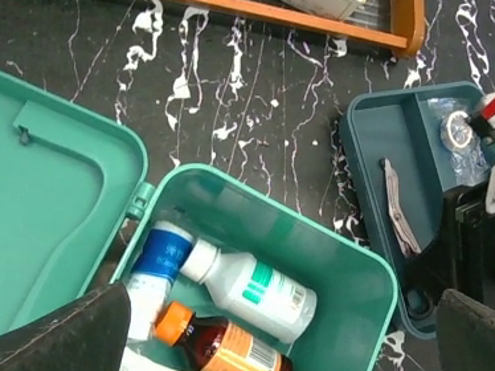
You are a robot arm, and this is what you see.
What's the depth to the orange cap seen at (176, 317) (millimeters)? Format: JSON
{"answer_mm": 355}
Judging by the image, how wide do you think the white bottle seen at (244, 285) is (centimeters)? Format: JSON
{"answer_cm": 4.1}
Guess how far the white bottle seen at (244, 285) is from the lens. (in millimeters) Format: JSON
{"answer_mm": 366}
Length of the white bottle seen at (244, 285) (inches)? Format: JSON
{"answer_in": 3.9}
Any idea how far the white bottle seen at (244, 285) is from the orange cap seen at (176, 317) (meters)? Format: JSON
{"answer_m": 0.051}
